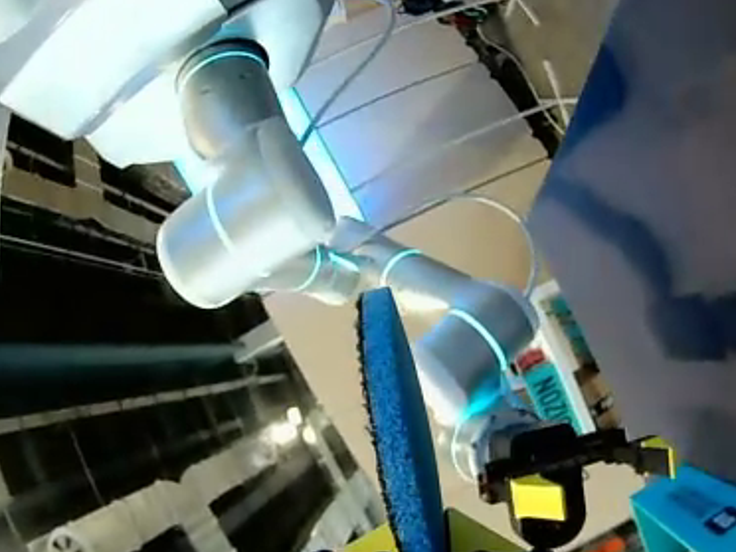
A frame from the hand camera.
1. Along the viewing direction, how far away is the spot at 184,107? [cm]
46 cm
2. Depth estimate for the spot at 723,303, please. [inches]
14 in
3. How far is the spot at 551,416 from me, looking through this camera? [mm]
1628 mm
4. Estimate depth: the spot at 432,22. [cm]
243 cm
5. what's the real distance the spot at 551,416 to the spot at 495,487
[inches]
63 in
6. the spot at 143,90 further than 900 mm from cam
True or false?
False
